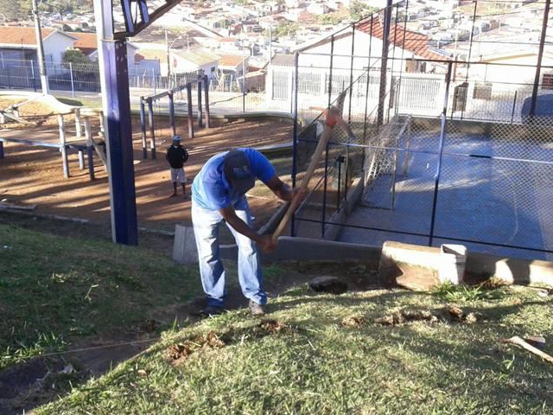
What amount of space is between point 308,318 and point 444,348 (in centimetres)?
111

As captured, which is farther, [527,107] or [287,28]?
[287,28]

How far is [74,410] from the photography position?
3551mm

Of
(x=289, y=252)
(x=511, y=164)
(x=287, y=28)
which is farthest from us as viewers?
(x=287, y=28)

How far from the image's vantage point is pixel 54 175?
13.7 m

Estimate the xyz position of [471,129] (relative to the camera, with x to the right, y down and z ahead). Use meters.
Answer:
(5.69, -2.29, 18.40)

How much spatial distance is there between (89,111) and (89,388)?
55.5 ft

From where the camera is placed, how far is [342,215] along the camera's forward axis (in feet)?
37.9

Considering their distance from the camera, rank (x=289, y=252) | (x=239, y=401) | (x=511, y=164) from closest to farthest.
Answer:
1. (x=239, y=401)
2. (x=289, y=252)
3. (x=511, y=164)

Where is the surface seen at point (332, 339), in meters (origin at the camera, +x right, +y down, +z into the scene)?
(0.40, 0.96, 4.56)

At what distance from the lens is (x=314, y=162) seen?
17.6ft

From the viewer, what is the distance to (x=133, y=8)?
29.7 feet

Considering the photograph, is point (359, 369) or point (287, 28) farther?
point (287, 28)

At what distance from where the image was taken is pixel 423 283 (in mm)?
7657

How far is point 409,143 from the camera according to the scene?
53.6 feet

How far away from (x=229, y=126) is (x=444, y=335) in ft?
48.1

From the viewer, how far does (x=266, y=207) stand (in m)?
11.4

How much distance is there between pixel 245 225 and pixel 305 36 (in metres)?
60.8

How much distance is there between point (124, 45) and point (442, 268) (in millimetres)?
4983

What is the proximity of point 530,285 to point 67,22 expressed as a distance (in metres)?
76.5

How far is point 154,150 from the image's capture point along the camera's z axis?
1501cm

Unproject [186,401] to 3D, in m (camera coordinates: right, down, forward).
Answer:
(-0.52, 1.12, 3.61)

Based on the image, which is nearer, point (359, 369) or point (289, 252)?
point (359, 369)
